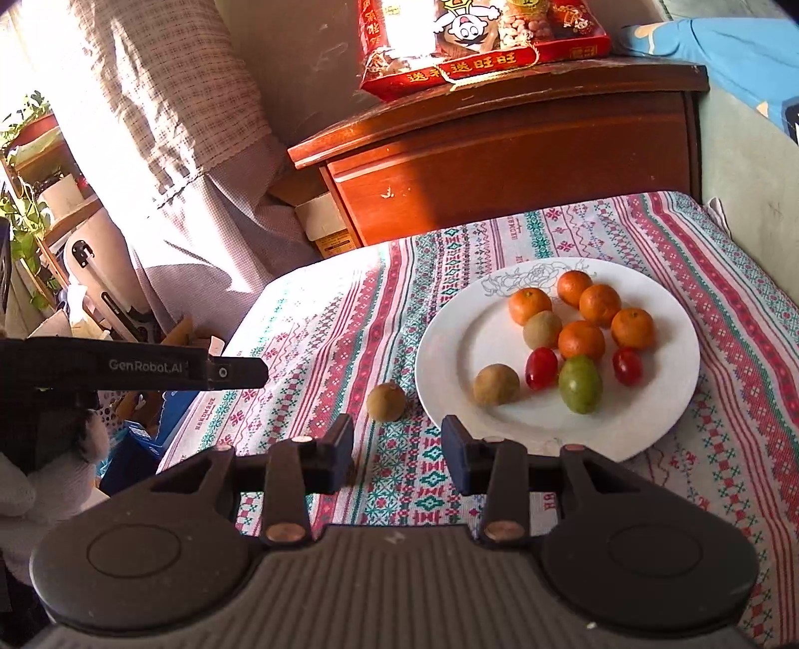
**The green fruit near (578, 382) is the destination. Which way should the kiwi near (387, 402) be pushed: left or right?**
right

**From this view, does the kiwi appear narrower than 0.66 inches? Reply YES or NO.**
NO

**Is the green fruit near (578, 382) supposed to come closer to the camera or go farther from the camera to get to the white plate near (473, 334)?**
farther

**Along the camera's axes, how far is it from the kiwi near (387, 402) to the white plate near (473, 334) in each of left/right, up/down and forward/back? In inches, please. Count right and up and forward as positive.**
[2.6, 1.8, 1.5]

**Which lateral direction should the orange near (578, 339) be displaced in so that it is horizontally centred in the frame, the camera remaining stationary?**
left

